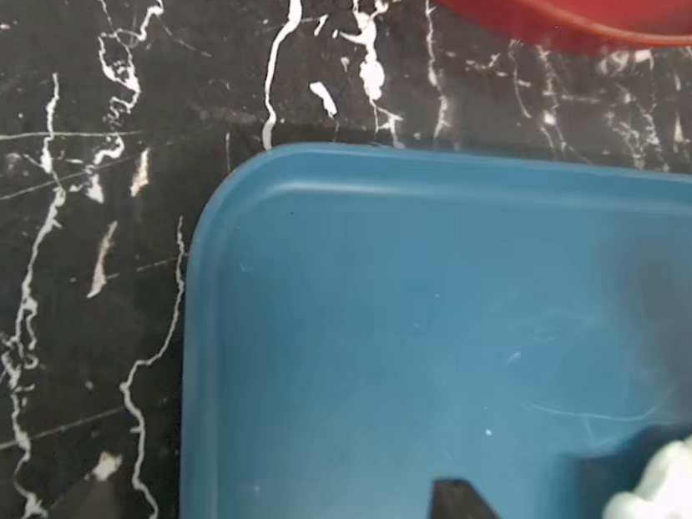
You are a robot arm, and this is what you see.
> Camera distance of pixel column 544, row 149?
roughly 206 mm
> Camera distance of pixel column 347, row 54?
roughly 175 mm
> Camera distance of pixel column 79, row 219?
roughly 134 mm
